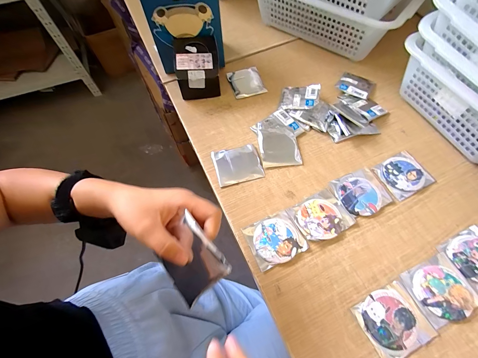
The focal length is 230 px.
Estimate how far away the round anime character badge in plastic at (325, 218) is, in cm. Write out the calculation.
Opposite edges: (300, 231), (340, 203)
Actual size ≈ 7.5 cm
Size in pixels = √((340 − 300)² + (231 − 203)²) = 49 px
Depth = focal length × actual size / size in pixels = 230 × 7.5 / 49 = 35.2 cm
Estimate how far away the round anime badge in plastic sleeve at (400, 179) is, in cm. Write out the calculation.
Opposite edges: (388, 158), (416, 192)
Actual size ≈ 7.4 cm
Size in pixels = √((416 − 388)² + (192 − 158)²) = 44 px
Depth = focal length × actual size / size in pixels = 230 × 7.4 / 44 = 38.7 cm
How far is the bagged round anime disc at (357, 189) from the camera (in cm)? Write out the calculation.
Opposite edges: (346, 174), (374, 214)
Actual size ≈ 7.7 cm
Size in pixels = √((374 − 346)² + (214 − 174)²) = 49 px
Depth = focal length × actual size / size in pixels = 230 × 7.7 / 49 = 36.1 cm
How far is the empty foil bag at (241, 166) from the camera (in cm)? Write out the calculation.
Opposite edges: (215, 170), (260, 159)
Actual size ≈ 8.0 cm
Size in pixels = √((260 − 215)² + (170 − 159)²) = 46 px
Depth = focal length × actual size / size in pixels = 230 × 8.0 / 46 = 40.0 cm
